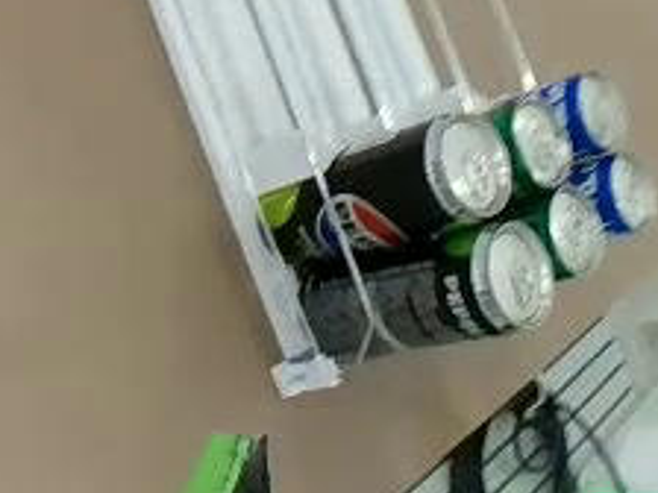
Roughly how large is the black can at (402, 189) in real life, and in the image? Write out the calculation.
Real span ≈ 13.4 cm
Endpoints: (274, 237), (505, 152)
Apparent span = √((505 - 274)² + (237 - 152)²) = 246 px
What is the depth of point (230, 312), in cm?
56.2
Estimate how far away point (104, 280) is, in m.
0.509
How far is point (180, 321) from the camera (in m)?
0.538
